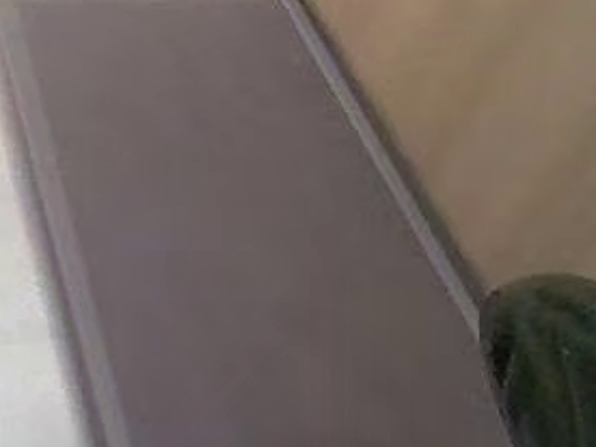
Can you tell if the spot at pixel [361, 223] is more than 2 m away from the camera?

no

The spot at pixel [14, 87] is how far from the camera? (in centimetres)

100.6

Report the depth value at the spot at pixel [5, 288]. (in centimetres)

84.0

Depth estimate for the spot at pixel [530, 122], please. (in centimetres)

89.3

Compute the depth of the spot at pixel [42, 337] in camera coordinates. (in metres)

0.814

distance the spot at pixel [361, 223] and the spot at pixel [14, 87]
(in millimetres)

436

